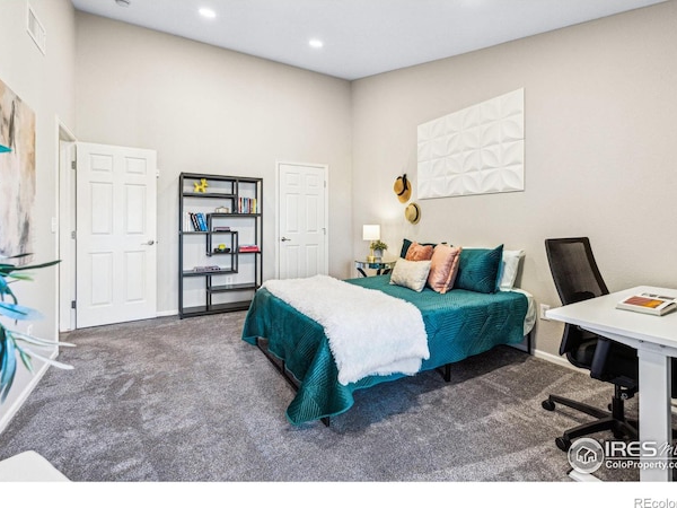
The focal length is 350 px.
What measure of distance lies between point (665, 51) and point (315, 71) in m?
4.11

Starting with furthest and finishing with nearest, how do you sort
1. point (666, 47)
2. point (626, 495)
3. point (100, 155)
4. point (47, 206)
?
point (100, 155) > point (47, 206) > point (666, 47) > point (626, 495)

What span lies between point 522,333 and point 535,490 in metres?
2.37

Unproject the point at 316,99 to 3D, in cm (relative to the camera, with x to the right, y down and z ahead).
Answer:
(-33, -235, 540)

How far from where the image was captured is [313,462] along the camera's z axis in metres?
1.73

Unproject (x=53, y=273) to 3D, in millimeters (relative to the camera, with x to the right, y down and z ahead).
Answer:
(-2389, 165, 3009)

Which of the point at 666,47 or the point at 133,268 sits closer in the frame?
the point at 666,47

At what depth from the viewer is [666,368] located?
1347mm

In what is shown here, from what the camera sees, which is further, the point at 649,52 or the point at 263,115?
the point at 263,115

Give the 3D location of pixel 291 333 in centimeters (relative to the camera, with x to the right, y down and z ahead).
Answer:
(-32, 55, 244)

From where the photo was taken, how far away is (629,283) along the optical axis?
2.59 m

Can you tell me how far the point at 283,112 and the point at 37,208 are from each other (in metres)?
3.36

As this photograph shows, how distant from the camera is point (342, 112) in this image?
5.63m

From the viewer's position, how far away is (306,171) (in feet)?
17.6

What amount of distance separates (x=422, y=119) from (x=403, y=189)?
87 cm

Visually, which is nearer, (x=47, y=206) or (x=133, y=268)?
(x=47, y=206)

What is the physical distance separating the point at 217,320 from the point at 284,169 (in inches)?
91.6

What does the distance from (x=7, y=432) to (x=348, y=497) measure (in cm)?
220

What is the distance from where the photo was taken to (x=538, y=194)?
315cm

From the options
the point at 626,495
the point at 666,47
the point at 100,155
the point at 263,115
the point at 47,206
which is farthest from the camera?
the point at 263,115

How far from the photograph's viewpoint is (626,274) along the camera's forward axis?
2.60 meters

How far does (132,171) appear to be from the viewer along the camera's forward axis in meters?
4.17

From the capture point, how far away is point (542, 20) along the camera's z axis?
2.98 meters
